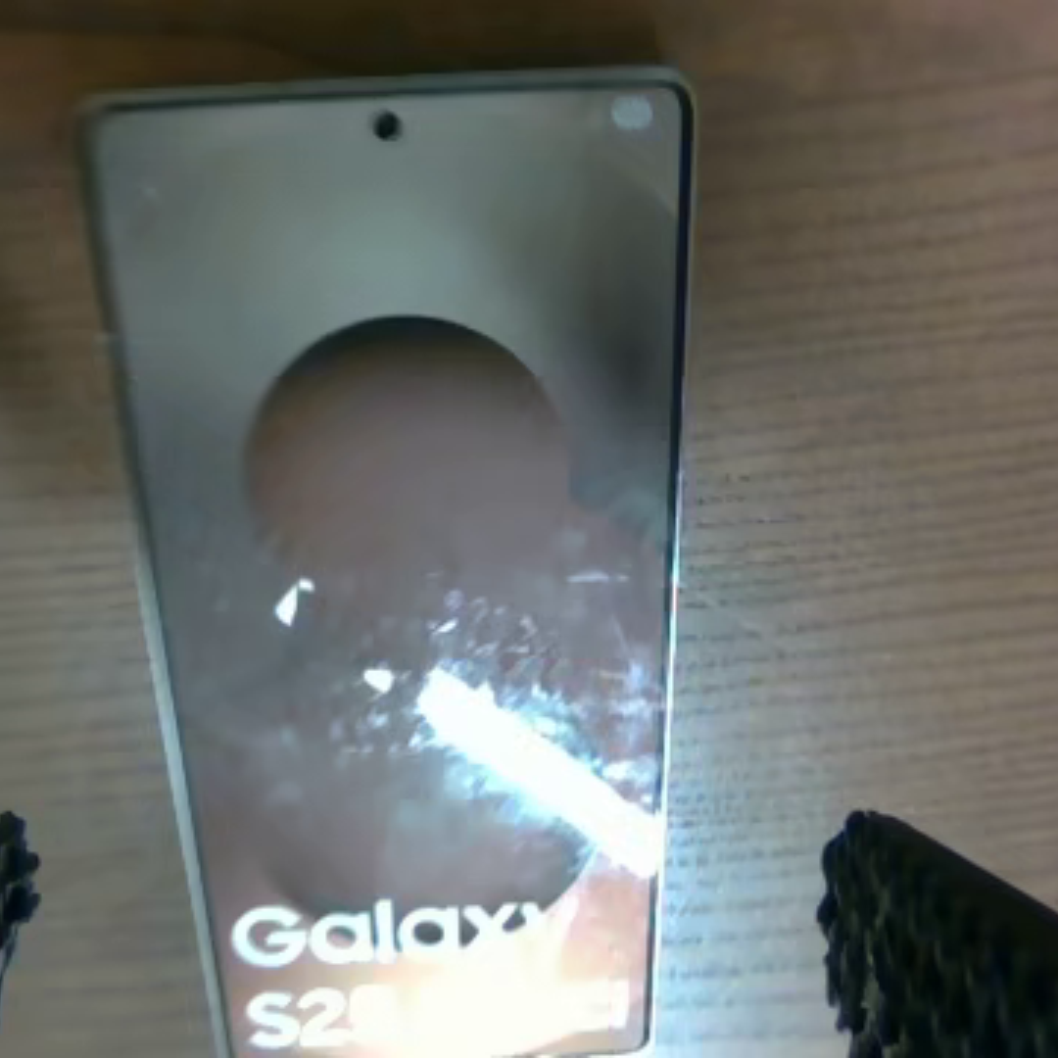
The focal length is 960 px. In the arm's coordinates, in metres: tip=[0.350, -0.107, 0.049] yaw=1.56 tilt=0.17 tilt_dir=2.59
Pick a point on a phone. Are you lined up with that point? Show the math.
Phone: pixel (395, 530)
Spot straight below the gripper: (393, 652)
Offset right in the image ≈ 0.000 m
Offset up in the image ≈ 0.019 m
Image right, in the arm's axes = (cos(yaw), sin(yaw)) = (cos(1.56), sin(1.56)) = (0.011, 1.000)
Image up, in the arm's axes = (-sin(yaw), cos(yaw)) = (-1.000, 0.011)
Move = offset right × image right + offset up × image up = 0.000 × (0.011, 1.000) + 0.019 × (-1.000, 0.011) = (-0.019, 0.000) m
Target = tip + move = (0.350, -0.107) + (-0.019, 0.000) = (0.331, -0.107) m
Length of the move = √((-0.019)² + 0.000²) = 0.019 m
Lined up (within 0.02 m)? 0.019 < 0.02, so yes
